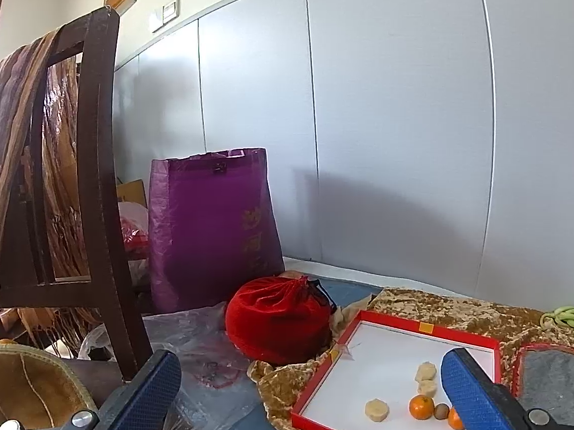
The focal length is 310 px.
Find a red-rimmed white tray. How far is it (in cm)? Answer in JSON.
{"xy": [385, 349], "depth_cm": 49.1}
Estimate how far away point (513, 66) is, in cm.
39.6
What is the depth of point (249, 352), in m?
0.466
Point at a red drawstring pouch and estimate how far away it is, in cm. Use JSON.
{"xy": [276, 320], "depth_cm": 45.4}
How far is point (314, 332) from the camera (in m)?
0.468
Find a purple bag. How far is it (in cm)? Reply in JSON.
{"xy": [215, 240], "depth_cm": 50.3}
